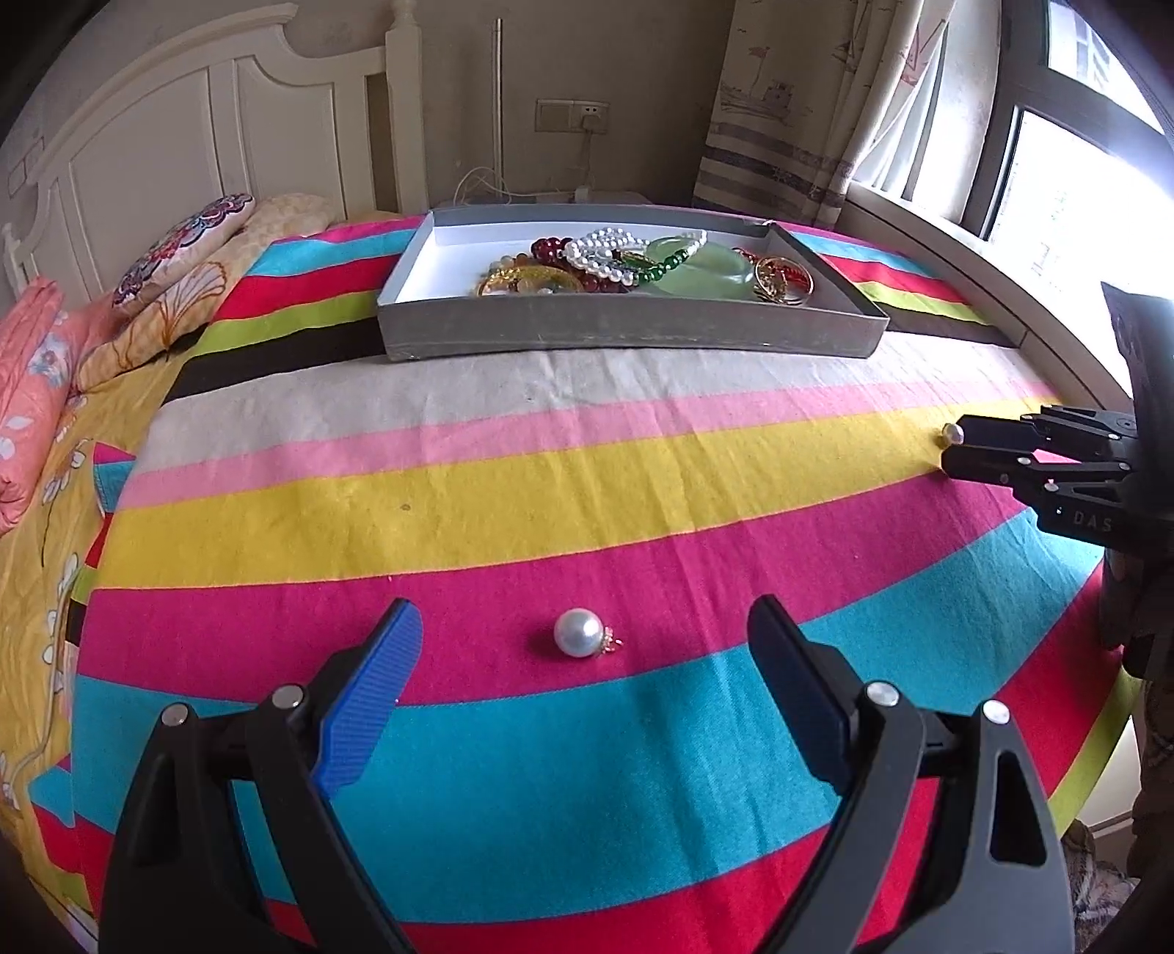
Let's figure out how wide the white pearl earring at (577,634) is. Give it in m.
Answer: 0.014 m
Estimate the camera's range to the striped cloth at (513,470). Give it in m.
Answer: 0.166 m
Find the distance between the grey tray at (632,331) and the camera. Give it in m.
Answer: 0.212 m
